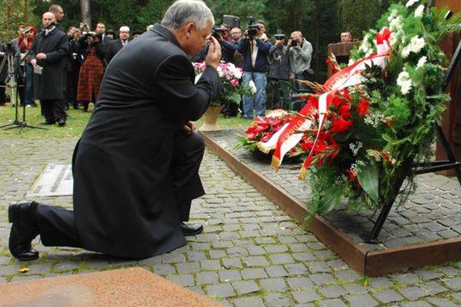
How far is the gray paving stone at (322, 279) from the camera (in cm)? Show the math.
Edge pixels: (310, 279), (333, 276)
Real size ~ 14.4 cm
Apparent size = sqrt((333 - 310)**2 + (279 - 276)**2) = 23 px
Focal length ~ 500 px
Depth = focal length * real size / apparent size = 500 * 14.4 / 23 = 313.0 cm
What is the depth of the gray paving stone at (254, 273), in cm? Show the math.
Edge pixels: (241, 274), (266, 272)
Real size ~ 16.1 cm
Apparent size = sqrt((266 - 241)**2 + (274 - 272)**2) = 25 px
Depth = focal length * real size / apparent size = 500 * 16.1 / 25 = 322.0 cm
